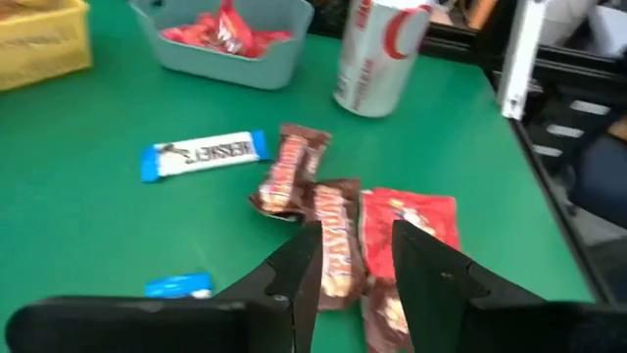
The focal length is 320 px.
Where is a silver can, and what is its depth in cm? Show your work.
Position in the image: (377, 53)
Edges: (342, 46), (414, 62)
Size in the image = √((414 − 342)² + (62 − 46)²) = 74 px
Actual size ≈ 6.3 cm
Distance from the camera = focal length × actual size / size in the image = 320 × 6.3 / 74 = 27.2 cm
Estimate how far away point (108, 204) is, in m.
0.213
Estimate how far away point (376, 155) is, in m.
0.284
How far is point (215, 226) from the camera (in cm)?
21.5
